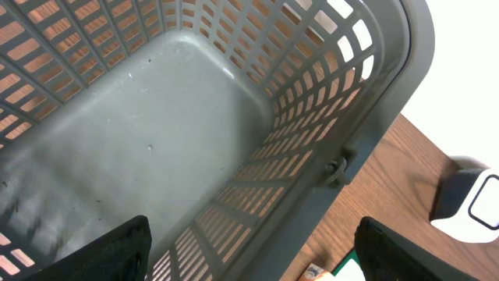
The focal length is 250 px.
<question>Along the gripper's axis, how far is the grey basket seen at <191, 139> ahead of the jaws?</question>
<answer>27.0 centimeters</answer>
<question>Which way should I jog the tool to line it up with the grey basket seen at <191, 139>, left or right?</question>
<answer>left</answer>
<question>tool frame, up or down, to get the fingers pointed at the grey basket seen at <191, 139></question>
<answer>down</answer>
